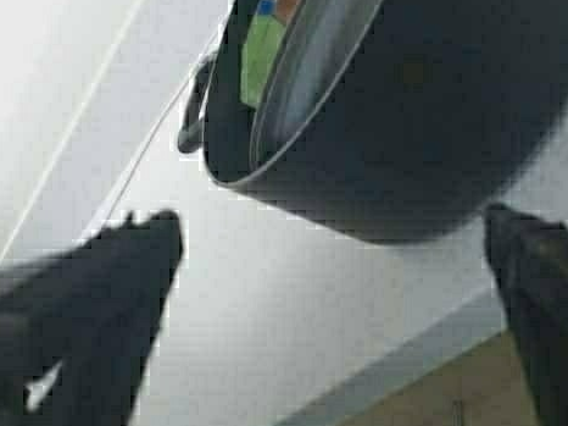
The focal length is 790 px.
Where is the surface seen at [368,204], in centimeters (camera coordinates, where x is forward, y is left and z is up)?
(31.8, -3.5, 0.3)

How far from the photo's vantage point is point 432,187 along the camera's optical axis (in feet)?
0.994

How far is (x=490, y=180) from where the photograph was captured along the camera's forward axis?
298mm

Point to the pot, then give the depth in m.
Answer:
(447, 90), 0.268 m

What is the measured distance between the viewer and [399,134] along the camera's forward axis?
28.1 cm

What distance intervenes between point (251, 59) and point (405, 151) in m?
0.167

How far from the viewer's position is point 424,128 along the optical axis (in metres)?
0.278

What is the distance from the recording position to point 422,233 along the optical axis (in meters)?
0.335

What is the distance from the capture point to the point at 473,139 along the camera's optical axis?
11.11 inches

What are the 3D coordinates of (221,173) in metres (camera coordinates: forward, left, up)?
(0.388, 0.030, 0.019)

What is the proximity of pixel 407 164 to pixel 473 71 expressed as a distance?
4.5 cm

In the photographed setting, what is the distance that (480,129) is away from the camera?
0.279m

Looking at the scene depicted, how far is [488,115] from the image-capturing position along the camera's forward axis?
275 mm

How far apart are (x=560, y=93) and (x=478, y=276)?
7.8 centimetres
